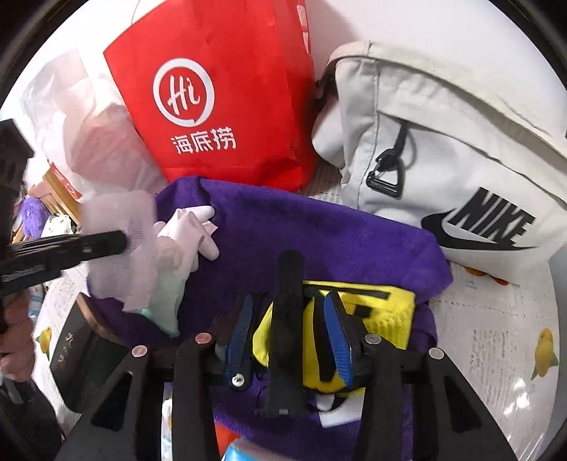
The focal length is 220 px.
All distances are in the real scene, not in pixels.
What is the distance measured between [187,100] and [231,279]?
19.5 cm

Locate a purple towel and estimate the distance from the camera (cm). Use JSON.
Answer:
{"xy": [319, 227], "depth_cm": 22.0}

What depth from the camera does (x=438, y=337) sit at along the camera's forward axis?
0.15 meters

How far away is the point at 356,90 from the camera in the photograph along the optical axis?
13.7 cm

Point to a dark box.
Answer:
(76, 358)

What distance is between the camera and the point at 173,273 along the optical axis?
177 millimetres

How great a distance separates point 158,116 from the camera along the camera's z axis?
19.8 cm

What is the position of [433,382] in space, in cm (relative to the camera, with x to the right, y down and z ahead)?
(4.7, 4.6, 4.8)

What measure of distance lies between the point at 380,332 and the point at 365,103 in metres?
0.17

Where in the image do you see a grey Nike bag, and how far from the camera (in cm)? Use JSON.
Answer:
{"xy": [443, 142], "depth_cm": 11.8}

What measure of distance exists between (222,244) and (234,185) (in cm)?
7.0

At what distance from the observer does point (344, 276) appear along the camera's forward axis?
0.19 m

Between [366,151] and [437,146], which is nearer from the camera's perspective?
[437,146]

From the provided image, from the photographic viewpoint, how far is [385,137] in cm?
15.1

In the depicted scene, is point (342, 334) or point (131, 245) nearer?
point (342, 334)

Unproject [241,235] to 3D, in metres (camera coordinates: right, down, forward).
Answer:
(-0.052, -0.006, 0.239)

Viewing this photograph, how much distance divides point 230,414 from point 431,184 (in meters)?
0.22

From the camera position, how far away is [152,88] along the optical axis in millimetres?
165

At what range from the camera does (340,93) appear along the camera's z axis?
0.482 feet

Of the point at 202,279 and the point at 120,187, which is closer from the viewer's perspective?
the point at 202,279

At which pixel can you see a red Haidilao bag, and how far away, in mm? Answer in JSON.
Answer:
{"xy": [227, 89], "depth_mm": 163}
